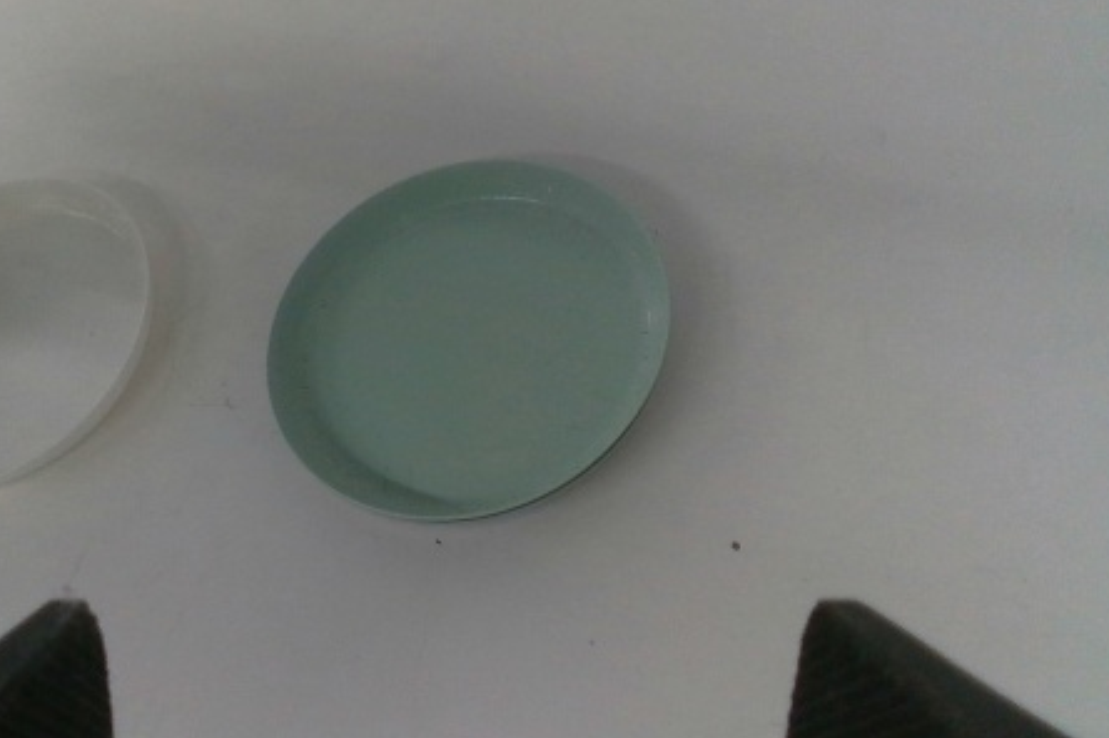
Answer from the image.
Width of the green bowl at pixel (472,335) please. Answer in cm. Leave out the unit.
18.6
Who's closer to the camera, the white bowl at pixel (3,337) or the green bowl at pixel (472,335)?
green bowl
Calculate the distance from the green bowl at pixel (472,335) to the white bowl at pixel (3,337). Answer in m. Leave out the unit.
0.265
